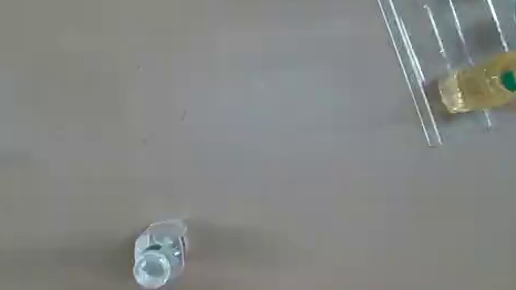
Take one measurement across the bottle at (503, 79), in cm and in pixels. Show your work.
Actual size ≈ 5.6 cm
Edge pixels: (495, 57), (511, 99)
Size in pixels = √((511 − 495)² + (99 − 57)²) = 45 px
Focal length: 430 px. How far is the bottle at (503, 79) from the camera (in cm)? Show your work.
Distance from the camera = focal length × actual size / size in pixels = 430 × 5.6 / 45 = 53.5 cm
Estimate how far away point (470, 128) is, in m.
0.643
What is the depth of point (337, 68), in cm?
64.0
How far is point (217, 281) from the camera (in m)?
0.679
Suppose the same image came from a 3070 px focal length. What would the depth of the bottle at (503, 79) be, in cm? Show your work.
Distance from the camera = focal length × actual size / size in pixels = 3070 × 5.6 / 45 = 382.0 cm
